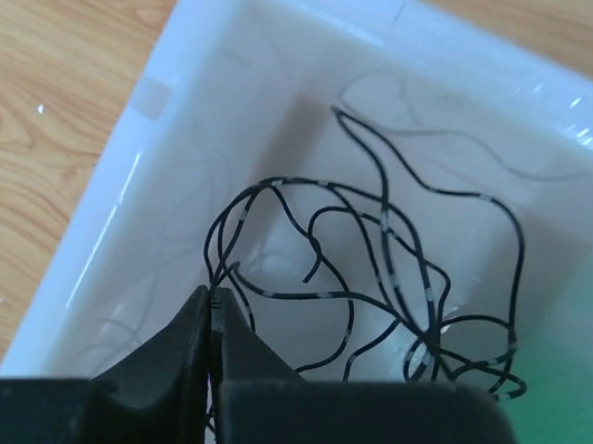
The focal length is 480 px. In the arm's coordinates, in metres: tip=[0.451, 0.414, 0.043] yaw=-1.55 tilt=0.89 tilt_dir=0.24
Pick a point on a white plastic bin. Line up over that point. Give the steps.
White plastic bin: pixel (289, 42)
Spot straight below the gripper: (232, 291)
Gap right in the picture ≈ 0.030 m
Gap up in the picture ≈ 0.058 m
Picture right, in the arm's axes = (cos(yaw), sin(yaw)) = (cos(-1.55), sin(-1.55)) = (0.021, -1.000)
Picture up, in the arm's axes = (-sin(yaw), cos(yaw)) = (1.000, 0.021)
Move = gap right × picture right + gap up × picture up = 0.030 × (0.021, -1.000) + 0.058 × (1.000, 0.021) = (0.059, -0.029) m
New position = tip + move = (0.451, 0.414) + (0.059, -0.029) = (0.510, 0.385) m
Distance to move = √(0.059² + (-0.029)²) = 0.066 m
Lined up already (within 0.02 m)? 0.066 ≥ 0.02, so no
